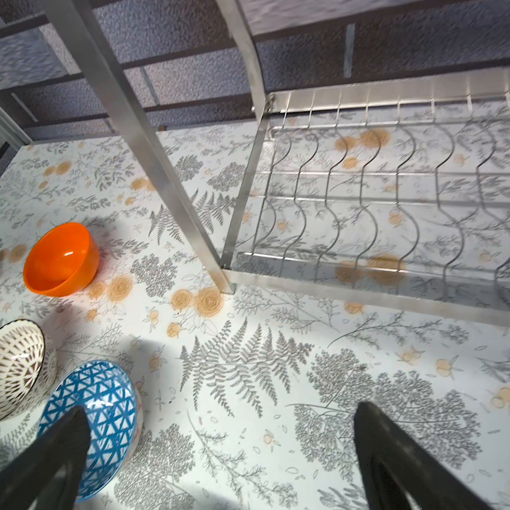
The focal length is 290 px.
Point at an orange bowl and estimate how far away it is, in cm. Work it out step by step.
Position in the image: (60, 266)
Edge pixels: (24, 280), (95, 244)
Apparent size = sqrt((95 - 24)**2 + (280 - 244)**2) = 80 px
Real size ~ 11.9 cm
Depth = focal length * real size / apparent size = 290 * 11.9 / 80 = 43.1 cm
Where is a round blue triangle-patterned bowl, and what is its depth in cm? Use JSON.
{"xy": [97, 386], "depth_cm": 33.8}
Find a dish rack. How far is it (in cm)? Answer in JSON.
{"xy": [429, 194], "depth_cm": 36.1}
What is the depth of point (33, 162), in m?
0.674
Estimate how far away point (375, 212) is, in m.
0.370
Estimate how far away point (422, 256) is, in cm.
32.8
